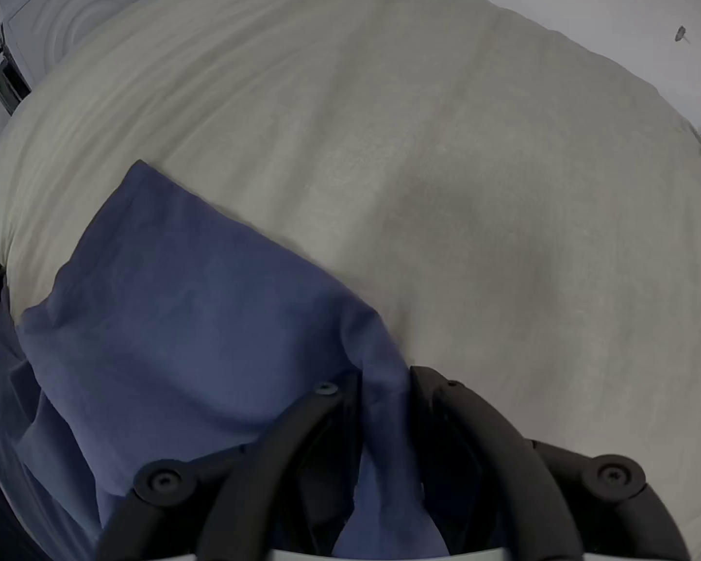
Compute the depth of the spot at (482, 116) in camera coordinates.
14.9 cm
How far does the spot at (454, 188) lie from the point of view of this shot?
13.0 cm
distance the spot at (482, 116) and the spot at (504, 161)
4.2 cm
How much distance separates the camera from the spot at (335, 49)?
17.7 cm
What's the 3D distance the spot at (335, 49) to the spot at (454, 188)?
16.8 cm
